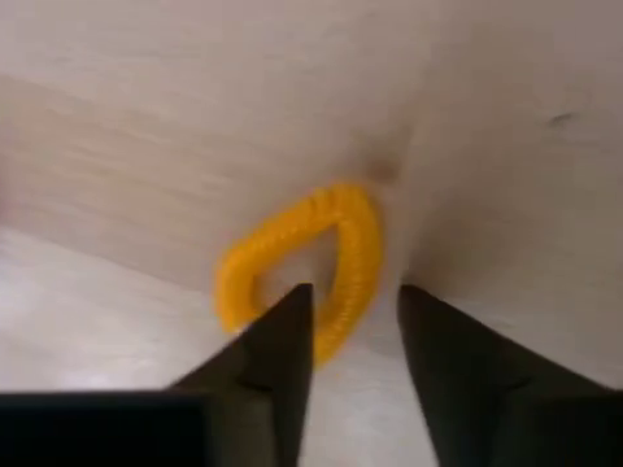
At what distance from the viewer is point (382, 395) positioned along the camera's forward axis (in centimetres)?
11.8

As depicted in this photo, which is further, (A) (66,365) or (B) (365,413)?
(A) (66,365)

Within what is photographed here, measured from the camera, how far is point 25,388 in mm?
160

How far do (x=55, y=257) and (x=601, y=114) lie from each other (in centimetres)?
14.9

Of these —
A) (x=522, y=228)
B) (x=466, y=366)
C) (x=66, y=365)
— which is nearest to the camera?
(x=466, y=366)

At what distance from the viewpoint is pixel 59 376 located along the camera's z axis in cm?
15.3

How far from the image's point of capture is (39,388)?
158mm

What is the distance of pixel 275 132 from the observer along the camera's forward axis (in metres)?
0.100

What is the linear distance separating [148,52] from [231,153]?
0.030m

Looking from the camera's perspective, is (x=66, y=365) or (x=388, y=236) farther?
(x=66, y=365)

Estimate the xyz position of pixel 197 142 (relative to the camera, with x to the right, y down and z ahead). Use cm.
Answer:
(-2.8, -2.3, 10.6)

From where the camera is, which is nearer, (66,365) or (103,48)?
(103,48)

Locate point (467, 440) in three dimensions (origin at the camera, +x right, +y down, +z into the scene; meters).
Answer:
(0.026, 0.035, 0.070)

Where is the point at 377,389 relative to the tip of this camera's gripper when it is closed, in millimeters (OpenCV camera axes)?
(5, 26, 9)

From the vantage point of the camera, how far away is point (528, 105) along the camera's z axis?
8.3cm

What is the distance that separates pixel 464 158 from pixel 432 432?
58 mm

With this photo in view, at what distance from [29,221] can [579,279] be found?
0.151 m

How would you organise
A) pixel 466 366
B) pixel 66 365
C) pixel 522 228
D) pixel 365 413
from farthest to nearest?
pixel 66 365 → pixel 365 413 → pixel 522 228 → pixel 466 366

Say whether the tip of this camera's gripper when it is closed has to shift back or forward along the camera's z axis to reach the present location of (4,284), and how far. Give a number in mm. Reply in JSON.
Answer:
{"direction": "forward", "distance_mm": 34}

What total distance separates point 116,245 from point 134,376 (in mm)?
48

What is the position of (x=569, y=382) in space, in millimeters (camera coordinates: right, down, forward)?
(37, 21, 59)

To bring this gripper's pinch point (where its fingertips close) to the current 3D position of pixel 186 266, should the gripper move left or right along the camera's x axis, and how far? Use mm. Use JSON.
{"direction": "left", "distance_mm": 49}

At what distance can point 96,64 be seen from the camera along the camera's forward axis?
10.6 cm

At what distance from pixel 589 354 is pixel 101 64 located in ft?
0.452

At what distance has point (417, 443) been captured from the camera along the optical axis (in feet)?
0.397

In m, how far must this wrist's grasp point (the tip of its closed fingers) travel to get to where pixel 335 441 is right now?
0.051

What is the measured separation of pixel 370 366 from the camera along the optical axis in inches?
4.56
